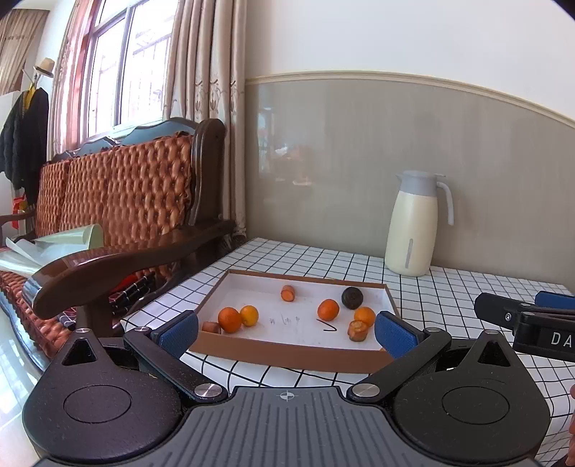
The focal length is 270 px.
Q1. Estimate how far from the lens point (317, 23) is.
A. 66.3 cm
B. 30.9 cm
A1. A.

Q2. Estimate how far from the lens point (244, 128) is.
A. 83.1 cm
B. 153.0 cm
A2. A.

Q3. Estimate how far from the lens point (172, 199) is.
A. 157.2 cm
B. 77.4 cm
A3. B.

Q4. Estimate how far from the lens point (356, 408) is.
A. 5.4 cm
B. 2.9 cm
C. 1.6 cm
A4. A.

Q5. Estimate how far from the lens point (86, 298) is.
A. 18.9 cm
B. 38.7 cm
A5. B.

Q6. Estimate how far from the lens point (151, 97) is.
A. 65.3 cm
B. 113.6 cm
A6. B.

